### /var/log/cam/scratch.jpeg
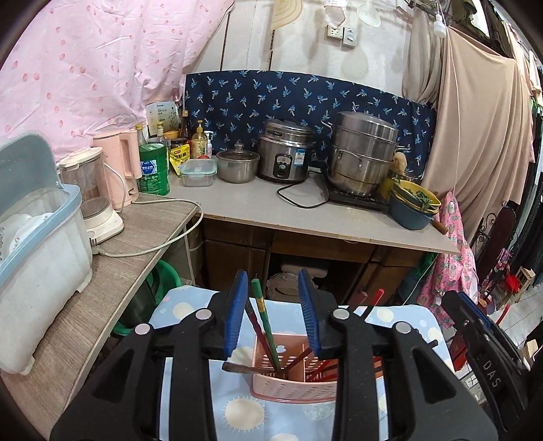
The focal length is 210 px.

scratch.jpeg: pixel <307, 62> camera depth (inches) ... 35.9
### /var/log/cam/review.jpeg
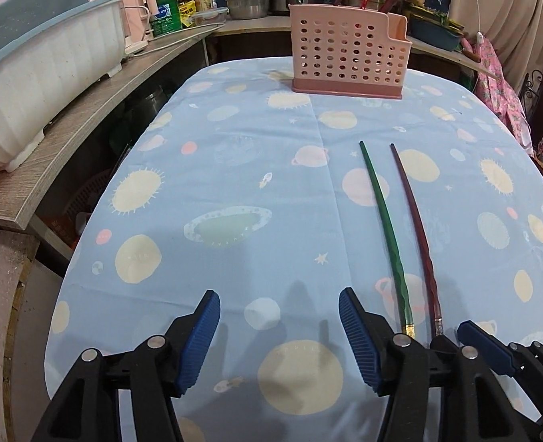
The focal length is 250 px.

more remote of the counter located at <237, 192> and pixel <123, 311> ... counter located at <237, 192>
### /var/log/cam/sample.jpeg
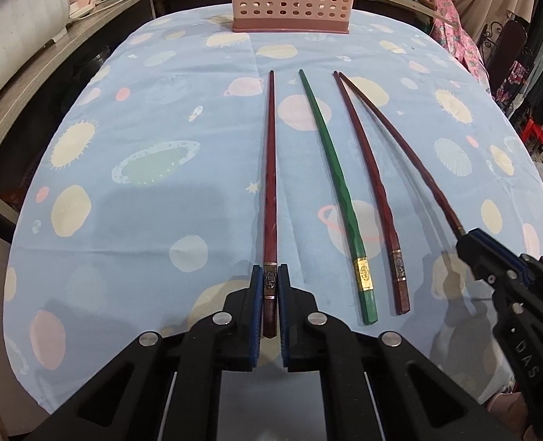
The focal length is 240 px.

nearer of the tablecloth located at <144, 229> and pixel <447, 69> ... tablecloth located at <144, 229>
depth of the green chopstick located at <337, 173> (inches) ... 6.4
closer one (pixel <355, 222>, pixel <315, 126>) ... pixel <355, 222>
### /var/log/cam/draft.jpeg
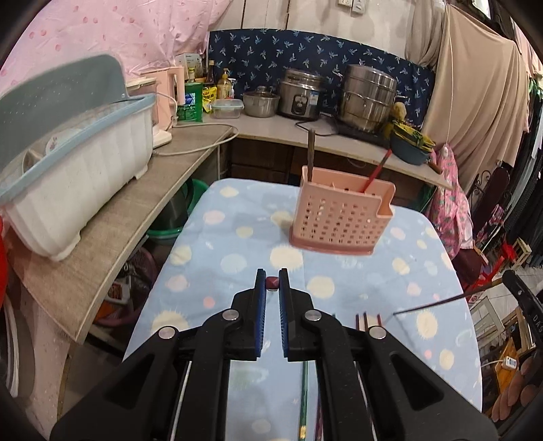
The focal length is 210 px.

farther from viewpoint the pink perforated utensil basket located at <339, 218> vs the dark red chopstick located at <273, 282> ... pink perforated utensil basket
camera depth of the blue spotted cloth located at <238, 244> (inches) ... 15.6
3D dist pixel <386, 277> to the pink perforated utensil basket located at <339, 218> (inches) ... 6.4
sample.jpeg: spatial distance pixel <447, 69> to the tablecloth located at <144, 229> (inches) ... 19.1
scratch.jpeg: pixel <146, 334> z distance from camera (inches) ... 2.4
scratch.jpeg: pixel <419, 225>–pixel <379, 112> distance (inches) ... 25.2
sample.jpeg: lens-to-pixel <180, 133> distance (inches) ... 7.1
